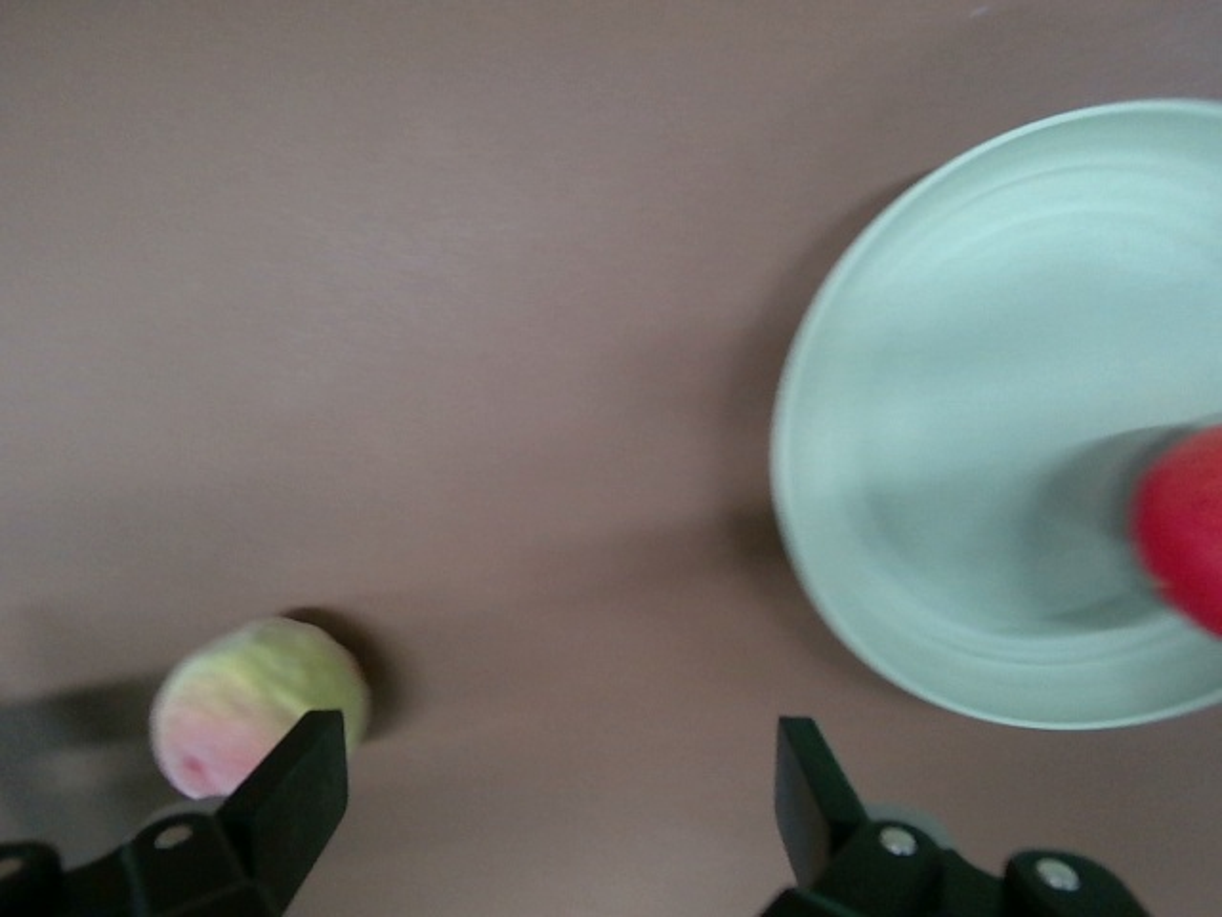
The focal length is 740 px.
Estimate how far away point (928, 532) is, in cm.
29.3
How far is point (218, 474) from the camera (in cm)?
32.4
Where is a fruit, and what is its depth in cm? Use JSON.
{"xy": [239, 692], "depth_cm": 28.1}
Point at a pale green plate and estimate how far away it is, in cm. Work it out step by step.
Position in the image: (1016, 333)
Opposite edges: (997, 138), (997, 721)
Span in the image = 721 - 138 = 583 px
Physical span: about 21.7 cm
Distance = focal length * physical span / span in the image = 740 * 21.7 / 583 = 27.5 cm
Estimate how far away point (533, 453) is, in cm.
30.8
